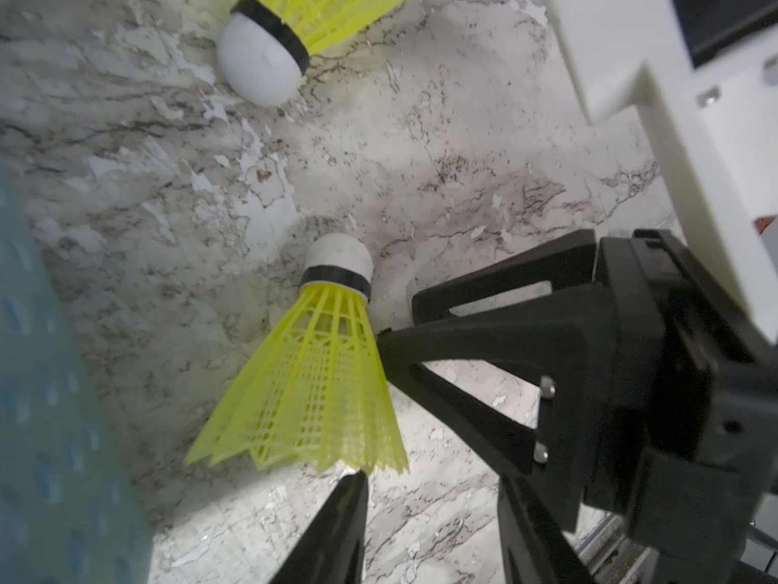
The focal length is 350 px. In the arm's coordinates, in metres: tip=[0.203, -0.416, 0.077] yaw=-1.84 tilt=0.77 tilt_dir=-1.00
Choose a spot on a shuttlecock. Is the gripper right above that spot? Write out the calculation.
Shuttlecock: at (290, 17)
Spot straight below the gripper: (350, 430)
Error right in the image ≈ -0.035 m
Error up in the image ≈ 0.138 m
Image right, in the arm's axes = (cos(yaw), sin(yaw)) = (cos(-1.84), sin(-1.84)) = (-0.266, -0.964)
Image up, in the arm's axes = (-sin(yaw), cos(yaw)) = (0.964, -0.266)
Move = error right × image right + error up × image up = -0.035 × (-0.266, -0.964) + 0.138 × (0.964, -0.266) = (0.142, -0.003) m
New position = tip + move = (0.203, -0.416) + (0.142, -0.003) = (0.345, -0.419) m
Length of the move = √(0.142² + (-0.003)²) = 0.142 m
Lined up (within 0.02 m)? 0.142 ≥ 0.02, so no
